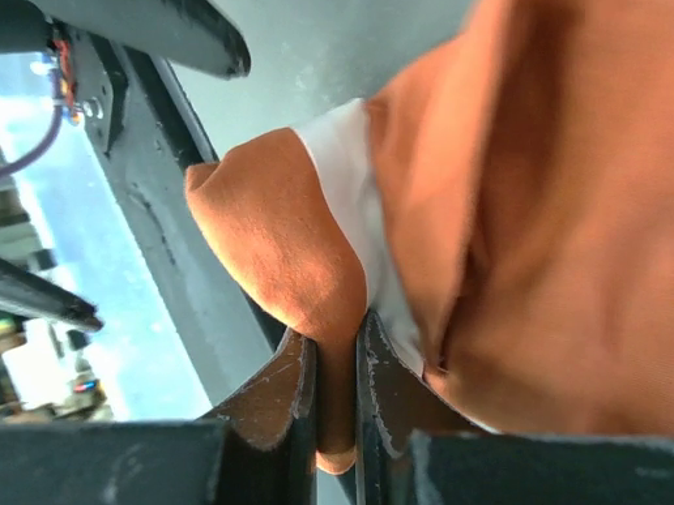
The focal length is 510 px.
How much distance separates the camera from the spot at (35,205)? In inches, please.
It's 27.5 in away.

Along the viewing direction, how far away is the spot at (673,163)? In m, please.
Looks like 0.079 m.

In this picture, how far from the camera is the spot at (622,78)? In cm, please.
Around 8.2 cm.

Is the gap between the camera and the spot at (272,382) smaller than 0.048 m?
No

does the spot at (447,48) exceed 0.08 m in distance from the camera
Yes

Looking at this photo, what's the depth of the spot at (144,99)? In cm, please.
About 27.3 cm.

